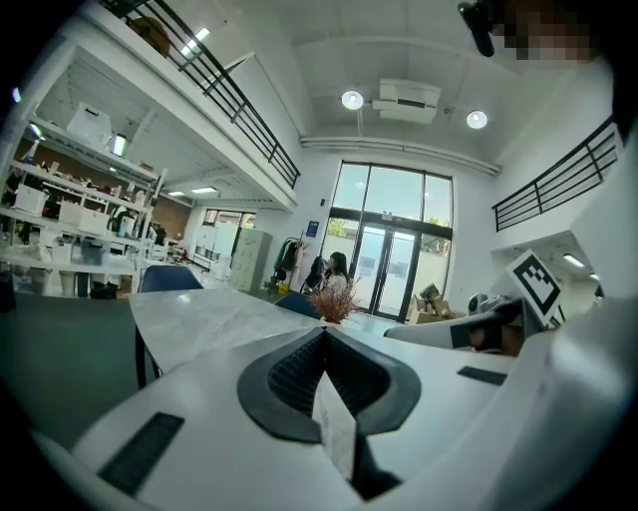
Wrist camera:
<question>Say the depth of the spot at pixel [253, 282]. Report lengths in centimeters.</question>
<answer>Depth: 382.4 centimeters.</answer>
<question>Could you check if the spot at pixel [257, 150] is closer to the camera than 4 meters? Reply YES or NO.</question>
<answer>YES</answer>
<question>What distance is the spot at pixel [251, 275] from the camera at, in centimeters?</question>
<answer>I'd estimate 376.5 centimeters.</answer>
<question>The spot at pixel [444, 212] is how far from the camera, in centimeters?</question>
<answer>About 333.8 centimeters from the camera.</answer>
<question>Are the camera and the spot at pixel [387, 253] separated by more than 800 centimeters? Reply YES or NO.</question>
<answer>NO</answer>
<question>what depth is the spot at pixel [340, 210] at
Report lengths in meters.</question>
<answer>It's roughly 3.998 meters from the lens.</answer>
